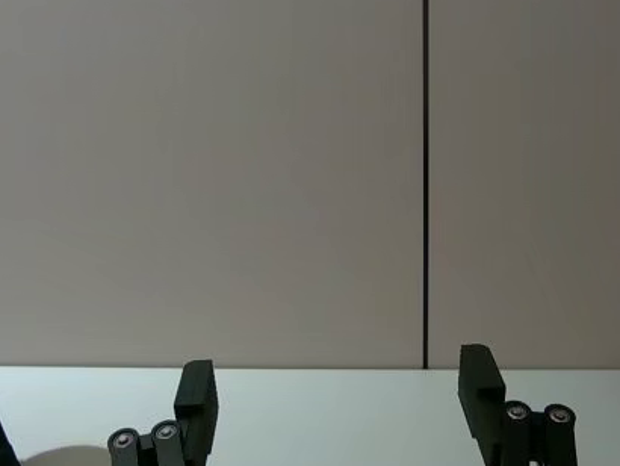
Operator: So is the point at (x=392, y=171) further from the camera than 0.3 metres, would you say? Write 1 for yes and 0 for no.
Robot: 1
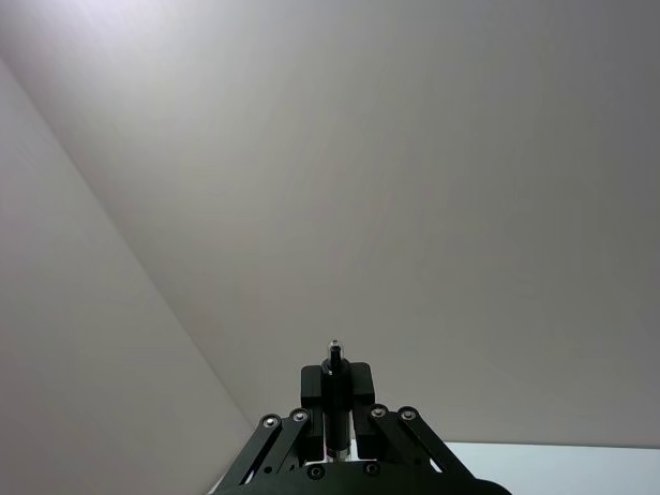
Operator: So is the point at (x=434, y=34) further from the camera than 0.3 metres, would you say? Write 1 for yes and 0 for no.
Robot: 1
